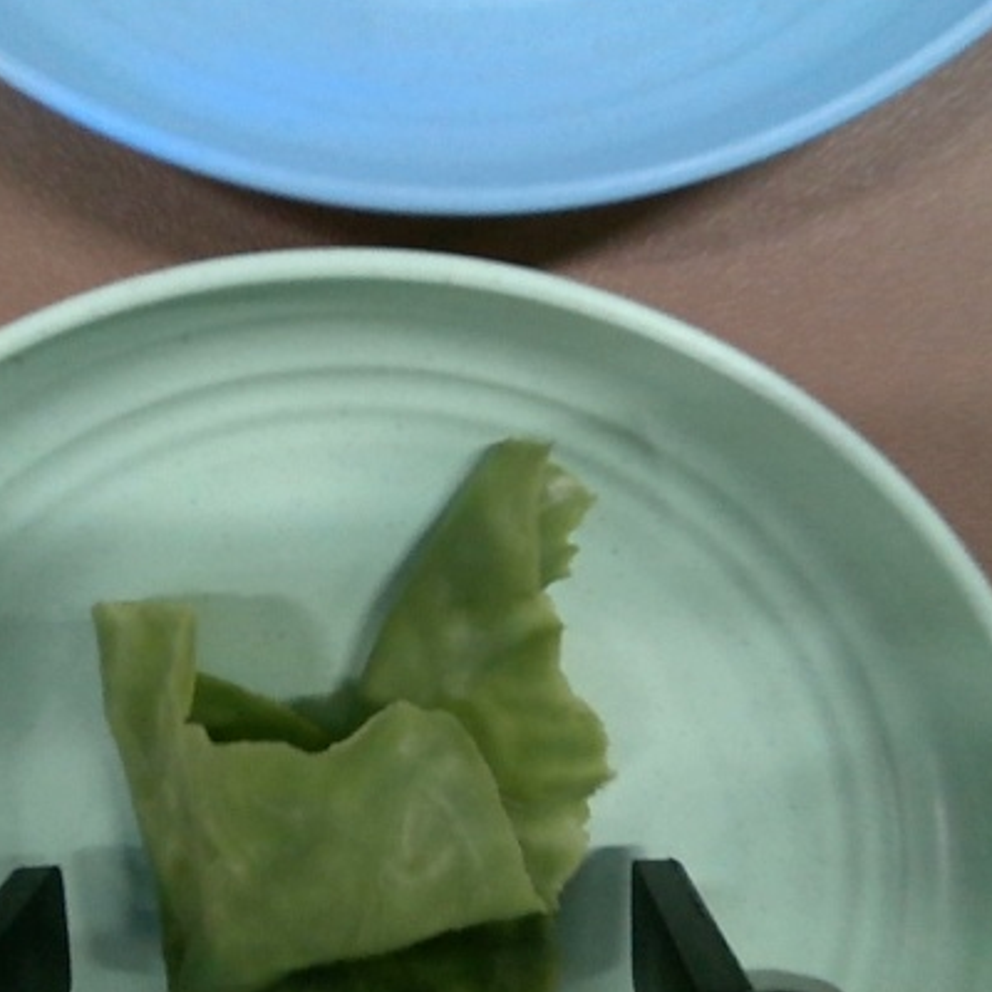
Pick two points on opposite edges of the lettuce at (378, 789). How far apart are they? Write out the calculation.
Real size ~ 6.5 cm
Edge pixels: (136, 807), (608, 773)
Size in pixels = sqrt((608 - 136)**2 + (807 - 773)**2) = 473 px
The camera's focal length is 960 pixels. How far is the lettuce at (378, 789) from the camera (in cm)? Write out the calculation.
Distance from the camera = focal length * real size / size in pixels = 960 * 6.5 / 473 = 13.2 cm
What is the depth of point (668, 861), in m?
0.144
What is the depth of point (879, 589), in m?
0.127
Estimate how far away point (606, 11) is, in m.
0.123
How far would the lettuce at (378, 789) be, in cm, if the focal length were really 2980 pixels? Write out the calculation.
Distance from the camera = focal length * real size / size in pixels = 2980 * 6.5 / 473 = 41.0 cm
